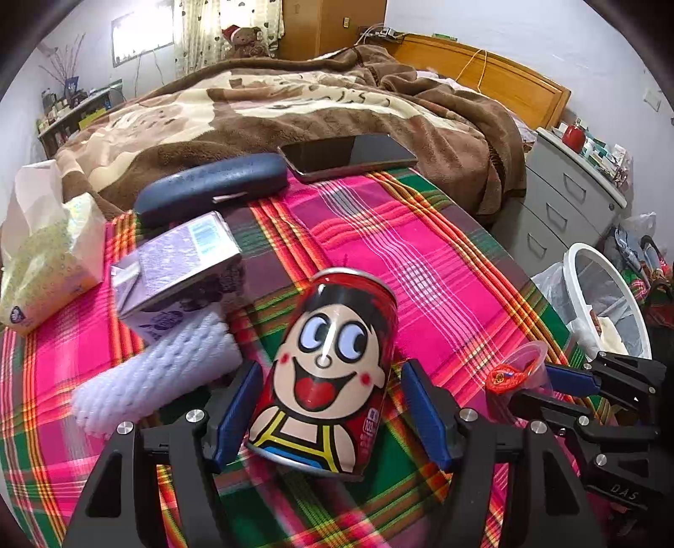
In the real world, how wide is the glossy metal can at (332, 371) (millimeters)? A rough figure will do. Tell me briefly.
roughly 45 millimeters

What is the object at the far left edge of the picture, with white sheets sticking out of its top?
A pack of tissues

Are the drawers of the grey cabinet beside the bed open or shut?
Shut

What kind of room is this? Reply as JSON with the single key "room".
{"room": "bedroom"}

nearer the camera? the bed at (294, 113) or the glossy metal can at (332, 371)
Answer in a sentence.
The nearer one is the glossy metal can.

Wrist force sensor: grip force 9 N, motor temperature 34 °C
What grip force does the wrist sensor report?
The wrist sensor reports a grip force of 9 N.

